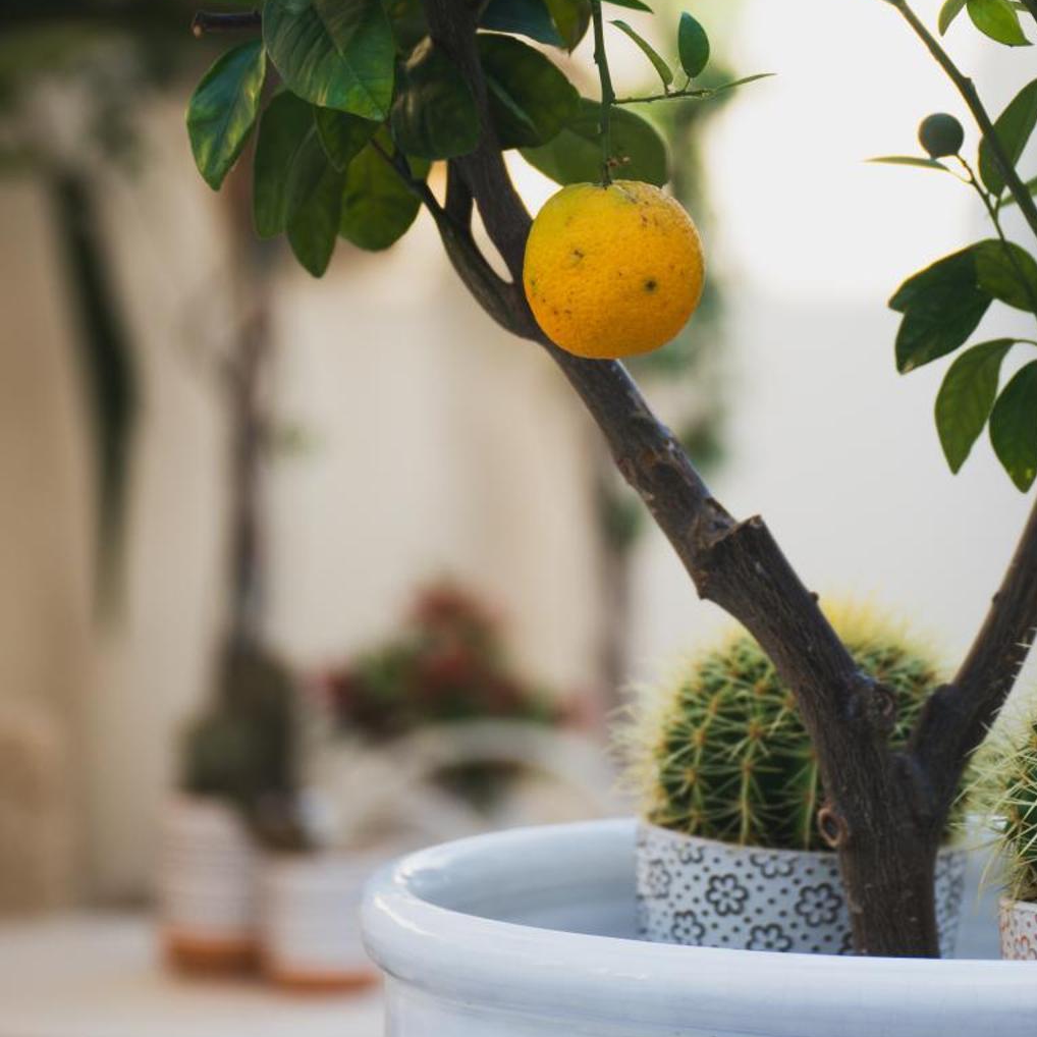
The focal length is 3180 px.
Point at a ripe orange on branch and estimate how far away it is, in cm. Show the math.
Position in the image: (612, 268)
Edge pixels: (547, 333), (681, 205)
Size in pixels = √((681 - 547)² + (333 - 205)²) = 185 px
Physical size ≈ 7.5 cm
Distance = focal length × physical size / size in pixels = 3180 × 7.5 / 185 = 128.9 cm
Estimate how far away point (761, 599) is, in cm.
134.5
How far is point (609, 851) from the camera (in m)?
1.55
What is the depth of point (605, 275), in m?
1.27
